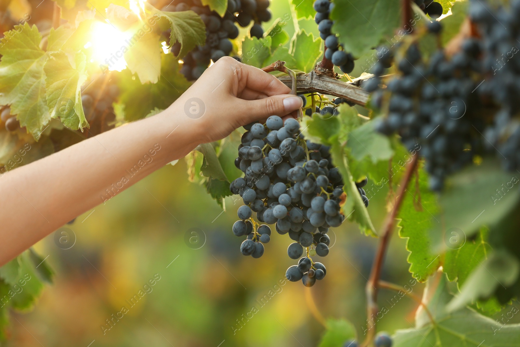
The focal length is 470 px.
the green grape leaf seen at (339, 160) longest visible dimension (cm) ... 13.5
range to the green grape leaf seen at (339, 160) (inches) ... 18.6
